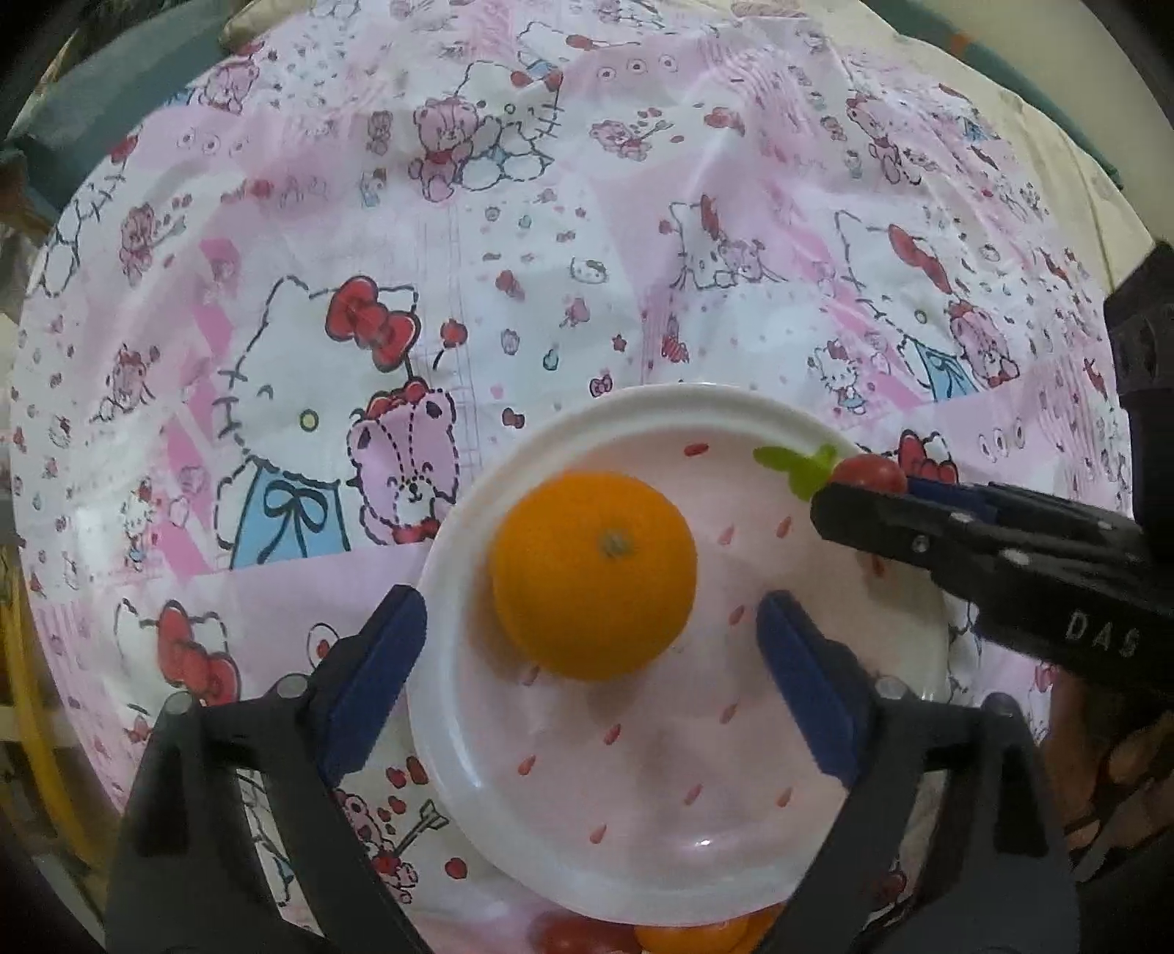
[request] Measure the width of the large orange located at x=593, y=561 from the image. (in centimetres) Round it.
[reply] Around 6 cm
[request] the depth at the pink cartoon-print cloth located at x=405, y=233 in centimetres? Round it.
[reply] Around 19 cm
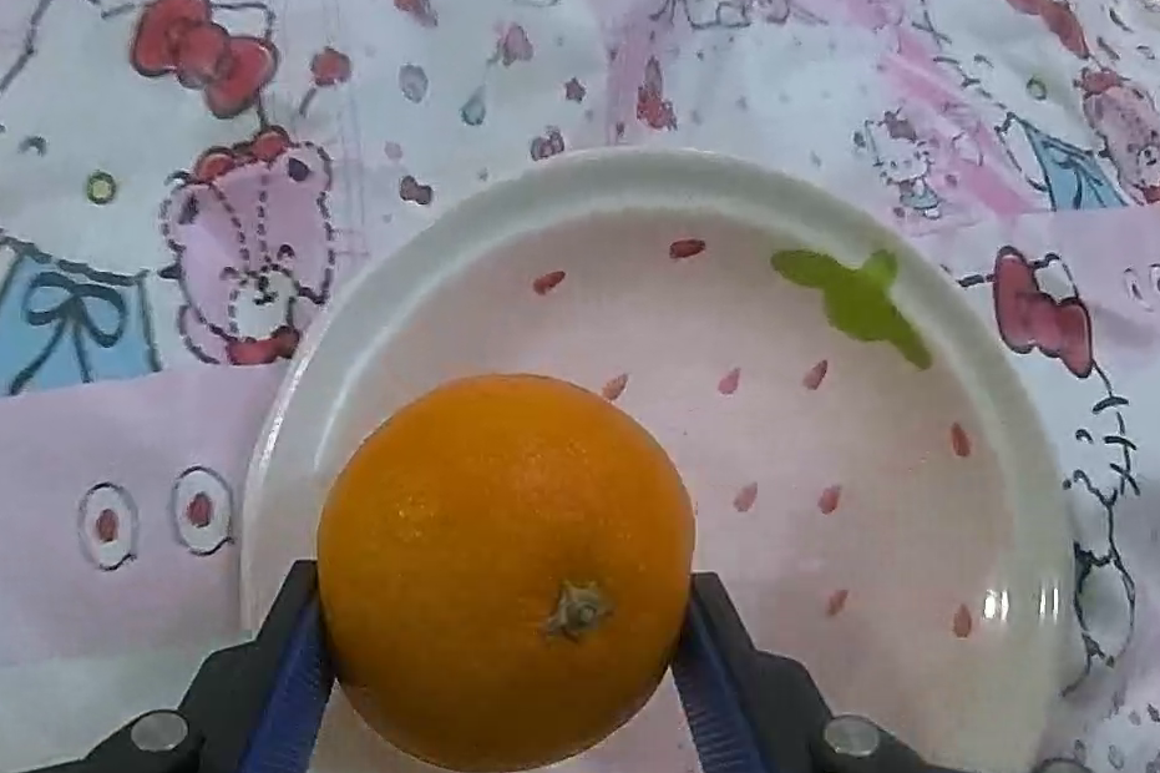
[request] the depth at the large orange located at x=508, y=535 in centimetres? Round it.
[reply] Around 9 cm
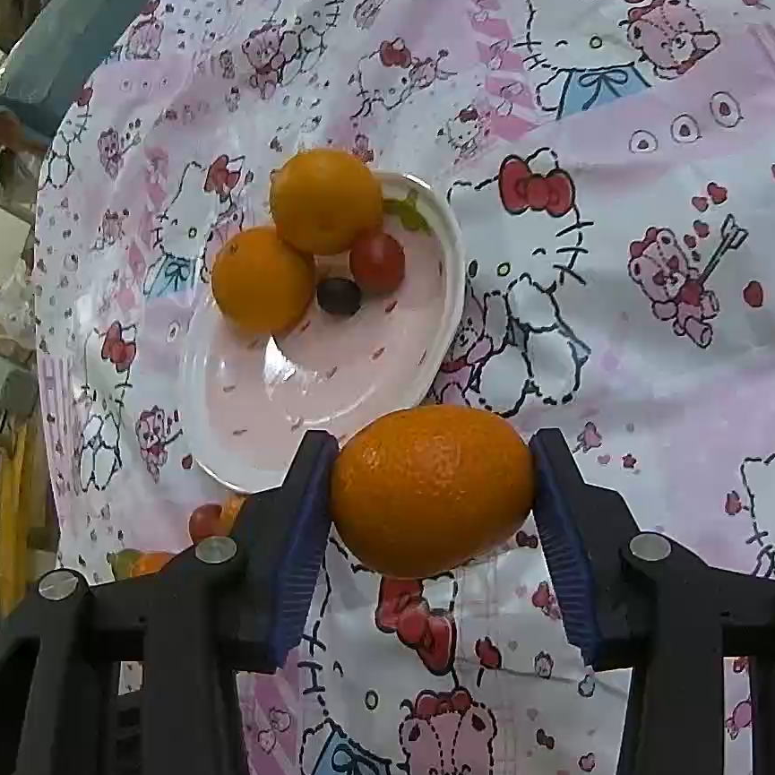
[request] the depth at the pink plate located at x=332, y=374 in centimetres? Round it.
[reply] Around 30 cm
